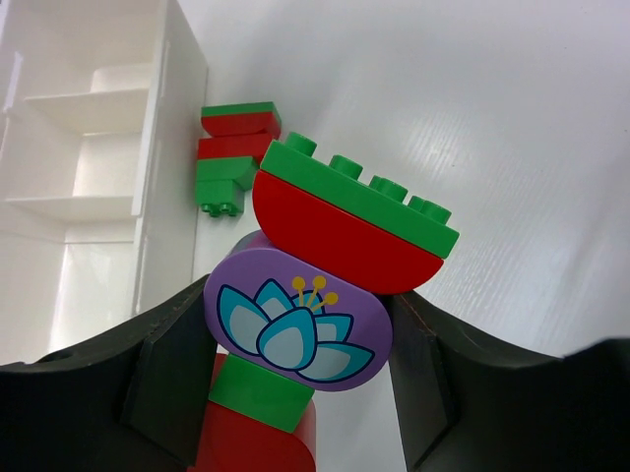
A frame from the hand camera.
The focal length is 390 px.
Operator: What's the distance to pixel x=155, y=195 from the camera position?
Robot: Approx. 26.3 centimeters.
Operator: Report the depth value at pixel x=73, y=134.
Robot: Approx. 36.2 centimeters.
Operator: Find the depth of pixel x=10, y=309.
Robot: Approx. 29.9 centimeters.
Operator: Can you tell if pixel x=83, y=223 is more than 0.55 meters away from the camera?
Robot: No.
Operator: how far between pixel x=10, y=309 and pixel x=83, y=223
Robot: Approx. 8.9 centimeters.
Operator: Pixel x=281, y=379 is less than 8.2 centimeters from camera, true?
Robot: No.
